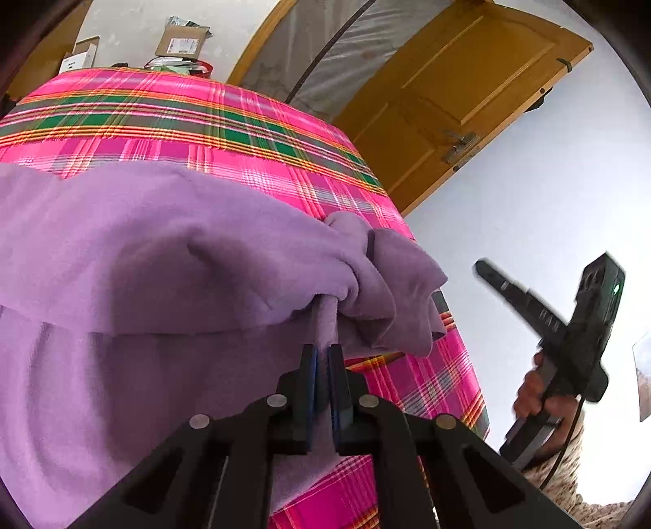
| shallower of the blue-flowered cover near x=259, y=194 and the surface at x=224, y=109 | no blue-flowered cover visible |
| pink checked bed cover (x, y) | x=171, y=118 |
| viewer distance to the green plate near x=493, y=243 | can't see any green plate |
